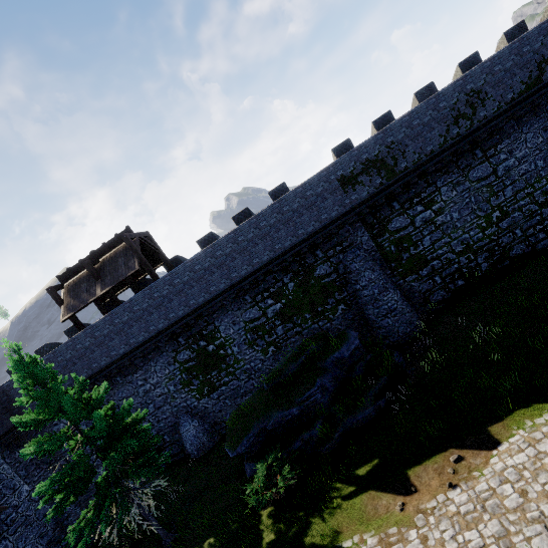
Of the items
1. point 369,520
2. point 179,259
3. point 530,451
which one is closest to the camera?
point 530,451

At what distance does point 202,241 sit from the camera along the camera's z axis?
22.7 m

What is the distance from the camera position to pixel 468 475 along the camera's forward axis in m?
8.94

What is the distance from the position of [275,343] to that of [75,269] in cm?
1381

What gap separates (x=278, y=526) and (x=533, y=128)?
869 inches

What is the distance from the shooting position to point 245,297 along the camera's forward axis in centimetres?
1927

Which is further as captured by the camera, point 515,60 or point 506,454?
point 515,60

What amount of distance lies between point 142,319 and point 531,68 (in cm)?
2454

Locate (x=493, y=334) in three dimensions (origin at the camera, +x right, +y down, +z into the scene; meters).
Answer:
(9.61, 2.66, 13.55)

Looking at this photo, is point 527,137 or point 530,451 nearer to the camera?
point 530,451

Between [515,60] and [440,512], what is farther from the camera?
[515,60]

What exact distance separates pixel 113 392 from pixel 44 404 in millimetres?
9488

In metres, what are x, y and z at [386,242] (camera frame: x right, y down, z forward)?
(6.45, -1.79, 18.10)

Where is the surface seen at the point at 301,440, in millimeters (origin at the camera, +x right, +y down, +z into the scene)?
(1182, 7085, 13405)

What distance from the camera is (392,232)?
1798 centimetres

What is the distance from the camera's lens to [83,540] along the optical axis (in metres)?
11.4

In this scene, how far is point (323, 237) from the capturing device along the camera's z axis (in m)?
18.3

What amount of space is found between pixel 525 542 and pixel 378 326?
37.0 feet

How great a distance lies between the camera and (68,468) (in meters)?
12.0

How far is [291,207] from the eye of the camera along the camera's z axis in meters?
17.6

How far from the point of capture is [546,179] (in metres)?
16.9

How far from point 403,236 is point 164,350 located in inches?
629

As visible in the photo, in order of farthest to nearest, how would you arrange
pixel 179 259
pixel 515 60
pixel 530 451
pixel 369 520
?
pixel 179 259 → pixel 515 60 → pixel 369 520 → pixel 530 451
